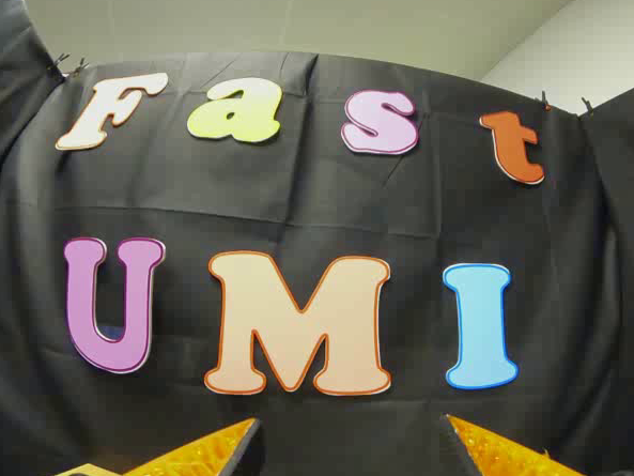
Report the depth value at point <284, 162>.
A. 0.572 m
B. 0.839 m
B

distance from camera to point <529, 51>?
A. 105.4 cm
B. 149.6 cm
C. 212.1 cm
C

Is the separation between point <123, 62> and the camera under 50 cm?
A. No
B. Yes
A

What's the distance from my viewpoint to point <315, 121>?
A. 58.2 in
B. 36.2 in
B

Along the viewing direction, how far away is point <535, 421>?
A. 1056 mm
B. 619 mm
B

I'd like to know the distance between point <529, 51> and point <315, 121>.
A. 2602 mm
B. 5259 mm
A

